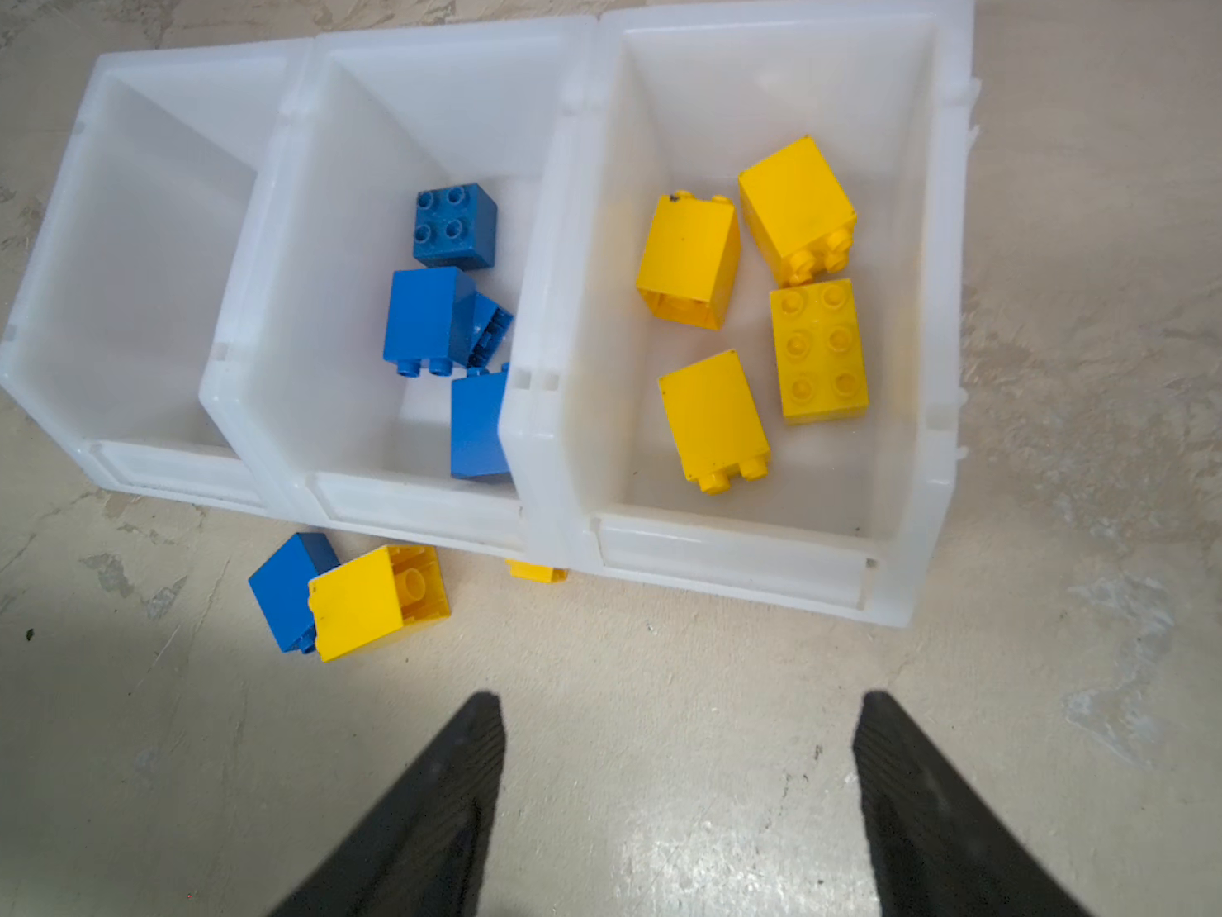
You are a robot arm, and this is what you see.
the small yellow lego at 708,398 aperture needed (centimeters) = 3.2
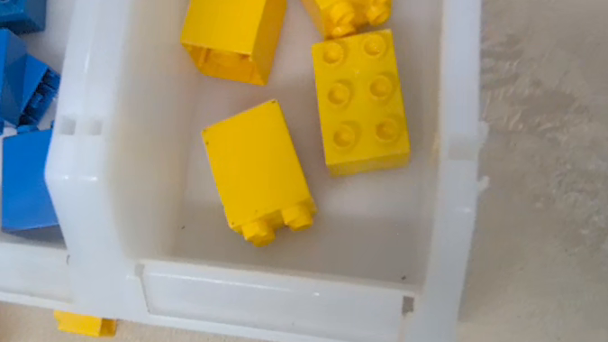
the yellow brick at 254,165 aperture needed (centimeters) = 3.2
